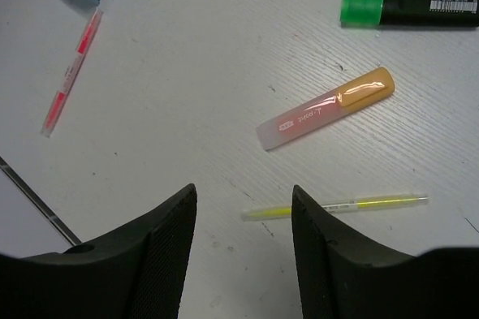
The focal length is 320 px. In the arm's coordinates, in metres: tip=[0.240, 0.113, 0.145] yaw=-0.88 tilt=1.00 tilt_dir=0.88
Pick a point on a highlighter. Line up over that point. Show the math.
Highlighter: at (374, 86)
Spot straight below the gripper: (292, 188)
Gap right in the picture ≈ 0.068 m
Gap up in the picture ≈ 0.080 m
Picture right, in the arm's axes = (cos(yaw), sin(yaw)) = (cos(-0.88), sin(-0.88)) = (0.637, -0.771)
Picture up, in the arm's axes = (-sin(yaw), cos(yaw)) = (0.771, 0.637)
Move = gap right × picture right + gap up × picture up = 0.068 × (0.637, -0.771) + 0.080 × (0.771, 0.637) = (0.105, -0.001) m
Target = tip + move = (0.240, 0.113) + (0.105, -0.001) = (0.345, 0.112) m
Length of the move = √(0.105² + (-0.001)²) = 0.105 m
Lined up before moving (within 0.02 m)? 0.105 ≥ 0.02, so no
